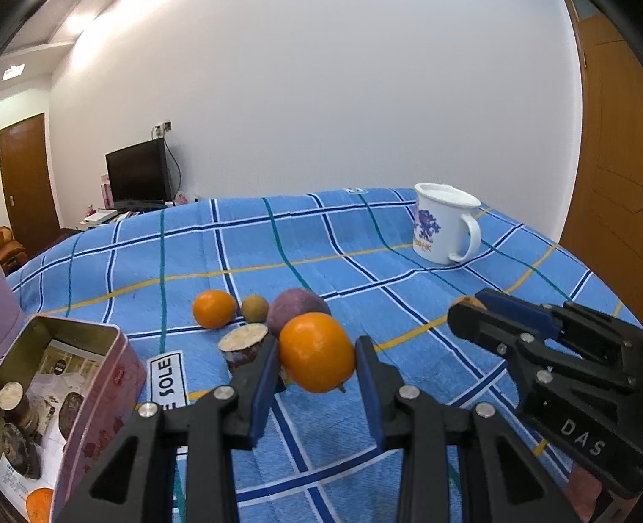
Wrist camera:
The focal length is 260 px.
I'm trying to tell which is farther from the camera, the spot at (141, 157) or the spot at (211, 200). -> The spot at (141, 157).
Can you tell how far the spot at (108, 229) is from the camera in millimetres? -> 285mm.
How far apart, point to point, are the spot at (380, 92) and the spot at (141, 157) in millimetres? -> 1557mm.
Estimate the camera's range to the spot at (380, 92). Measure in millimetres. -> 1024mm.
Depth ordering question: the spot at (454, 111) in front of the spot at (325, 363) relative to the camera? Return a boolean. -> False
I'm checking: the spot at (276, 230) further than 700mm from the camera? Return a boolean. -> False
